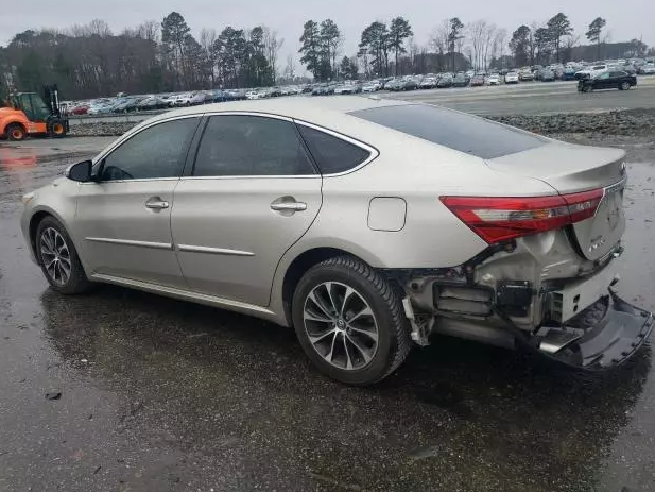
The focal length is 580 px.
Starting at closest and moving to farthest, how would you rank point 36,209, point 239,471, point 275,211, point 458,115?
1. point 239,471
2. point 275,211
3. point 458,115
4. point 36,209

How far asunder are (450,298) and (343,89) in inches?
3074

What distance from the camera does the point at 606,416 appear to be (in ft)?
9.95

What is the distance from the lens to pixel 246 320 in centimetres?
462

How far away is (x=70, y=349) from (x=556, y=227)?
3.40 metres

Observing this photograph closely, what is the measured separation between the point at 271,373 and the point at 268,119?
1.65m

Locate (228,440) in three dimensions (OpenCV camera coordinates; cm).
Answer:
(-51, 101, 302)

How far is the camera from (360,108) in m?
3.80

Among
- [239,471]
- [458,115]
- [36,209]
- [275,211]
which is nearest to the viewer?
[239,471]

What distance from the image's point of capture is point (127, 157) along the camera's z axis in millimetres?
4626

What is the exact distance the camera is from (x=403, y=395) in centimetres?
334

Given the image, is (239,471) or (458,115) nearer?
(239,471)

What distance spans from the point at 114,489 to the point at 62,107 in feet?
121

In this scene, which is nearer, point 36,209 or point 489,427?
point 489,427

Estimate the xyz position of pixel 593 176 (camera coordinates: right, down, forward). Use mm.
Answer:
(1384, -359, 3010)

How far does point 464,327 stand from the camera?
3106 millimetres

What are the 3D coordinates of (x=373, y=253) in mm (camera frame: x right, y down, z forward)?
(245, 40, 3121)

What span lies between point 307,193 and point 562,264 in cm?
145

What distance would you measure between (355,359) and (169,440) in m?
1.12

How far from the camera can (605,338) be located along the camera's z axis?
3.23 m

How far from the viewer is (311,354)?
3.60m

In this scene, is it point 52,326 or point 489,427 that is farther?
point 52,326

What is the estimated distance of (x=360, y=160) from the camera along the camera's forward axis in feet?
10.9
